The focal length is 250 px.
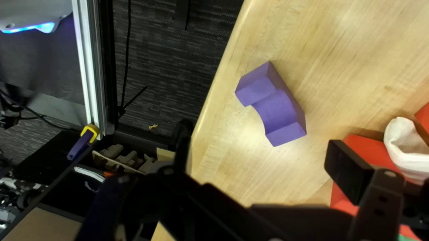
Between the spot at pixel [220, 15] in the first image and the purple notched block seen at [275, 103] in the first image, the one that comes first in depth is the purple notched block seen at [275, 103] in the first image.
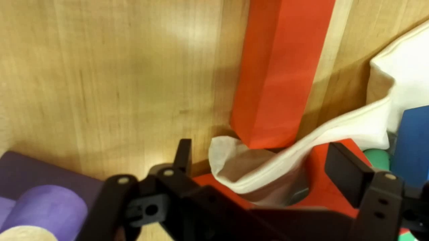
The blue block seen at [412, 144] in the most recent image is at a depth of 21.1 cm.
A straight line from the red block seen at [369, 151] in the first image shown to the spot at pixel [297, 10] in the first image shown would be 15.6 cm long.
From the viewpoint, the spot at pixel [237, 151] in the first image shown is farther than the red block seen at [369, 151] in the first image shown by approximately 8.2 cm.
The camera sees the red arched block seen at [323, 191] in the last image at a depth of 18.5 cm.
